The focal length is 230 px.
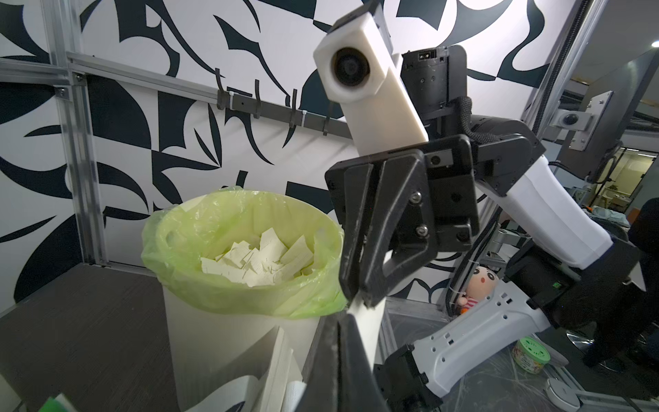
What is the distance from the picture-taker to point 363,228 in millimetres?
124

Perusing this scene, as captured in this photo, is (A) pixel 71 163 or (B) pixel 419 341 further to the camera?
(A) pixel 71 163

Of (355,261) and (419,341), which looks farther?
(419,341)

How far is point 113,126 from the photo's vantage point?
0.535 m

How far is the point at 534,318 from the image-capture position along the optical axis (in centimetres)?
30.8

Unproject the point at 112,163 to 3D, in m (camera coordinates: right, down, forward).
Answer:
(-0.548, -0.079, 0.563)

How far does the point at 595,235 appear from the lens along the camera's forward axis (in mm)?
264

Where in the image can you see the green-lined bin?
(221,342)

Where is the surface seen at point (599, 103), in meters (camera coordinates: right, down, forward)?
(0.549, -0.185, 0.478)

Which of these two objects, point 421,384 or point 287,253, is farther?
point 287,253

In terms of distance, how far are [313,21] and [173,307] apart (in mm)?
530

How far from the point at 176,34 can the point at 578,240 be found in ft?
2.436

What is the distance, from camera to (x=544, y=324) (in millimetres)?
306

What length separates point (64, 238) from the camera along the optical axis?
1.821ft

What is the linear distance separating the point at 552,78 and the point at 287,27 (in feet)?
1.905

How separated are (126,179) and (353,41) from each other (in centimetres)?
70.5

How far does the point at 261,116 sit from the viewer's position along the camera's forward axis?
509mm

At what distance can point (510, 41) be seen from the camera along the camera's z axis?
499 mm
